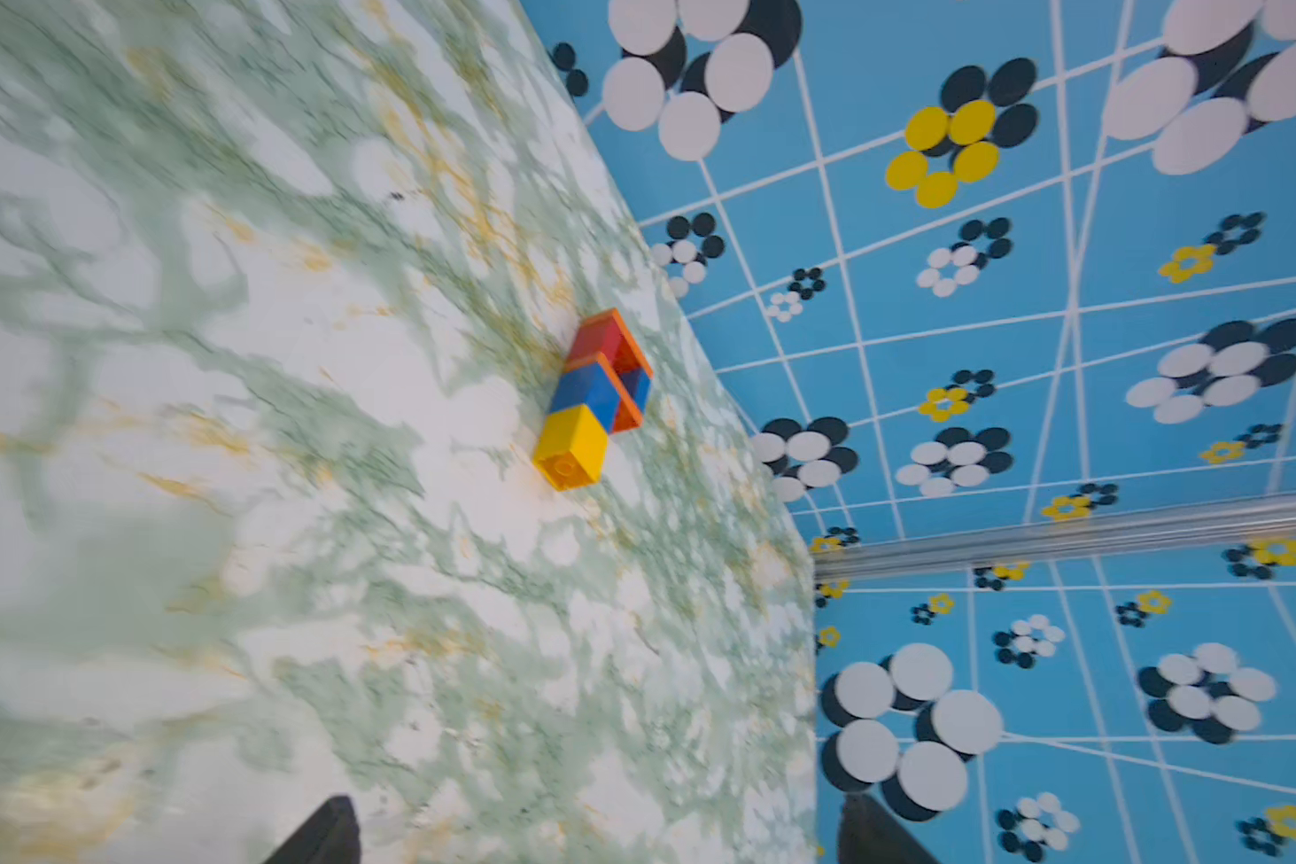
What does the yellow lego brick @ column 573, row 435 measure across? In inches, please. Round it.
approx. 2 inches
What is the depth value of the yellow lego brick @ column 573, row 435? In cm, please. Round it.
approx. 38 centimeters
